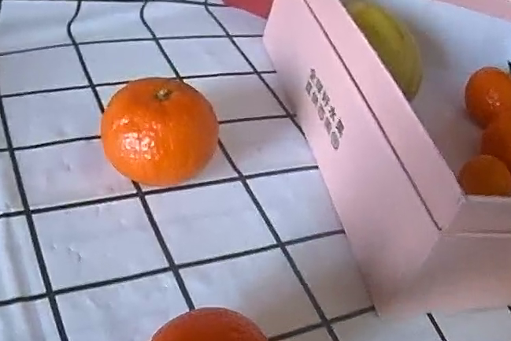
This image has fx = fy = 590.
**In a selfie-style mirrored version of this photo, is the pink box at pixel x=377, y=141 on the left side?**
Yes.

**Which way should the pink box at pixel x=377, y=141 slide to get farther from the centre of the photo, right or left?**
Right.

